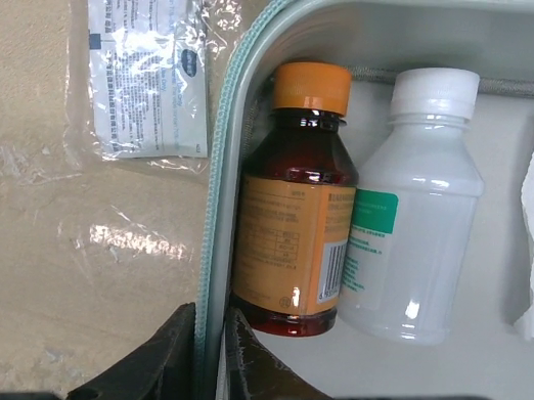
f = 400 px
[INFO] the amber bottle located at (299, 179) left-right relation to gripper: right
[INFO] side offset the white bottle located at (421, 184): 75 millimeters to the right
